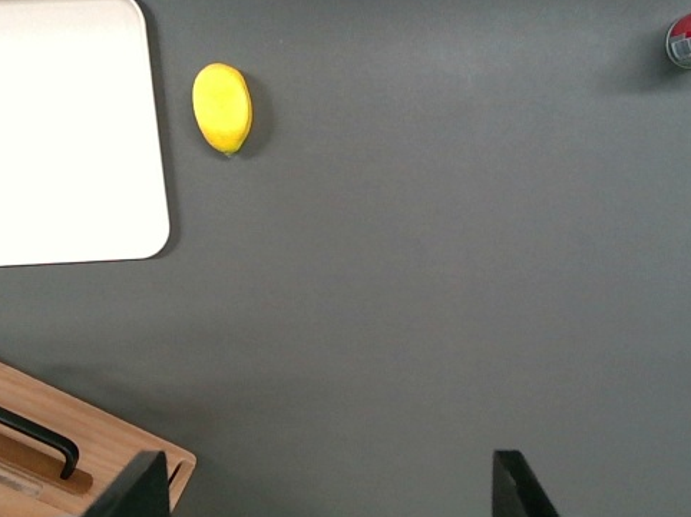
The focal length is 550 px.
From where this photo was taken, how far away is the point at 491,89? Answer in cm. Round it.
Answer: I'd estimate 58cm.
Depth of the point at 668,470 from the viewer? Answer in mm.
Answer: Close to 663mm.
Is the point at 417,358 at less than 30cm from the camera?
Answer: No
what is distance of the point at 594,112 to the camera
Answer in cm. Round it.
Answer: The camera is 58cm from the point at 594,112.
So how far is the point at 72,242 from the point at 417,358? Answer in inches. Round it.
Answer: It's about 16in.
